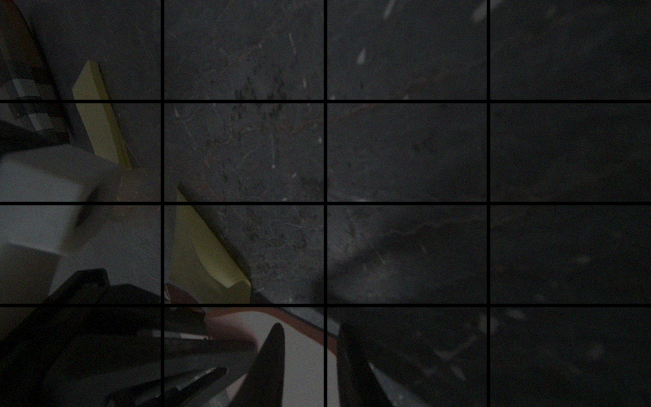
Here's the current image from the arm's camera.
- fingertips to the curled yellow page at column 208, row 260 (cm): 8.5
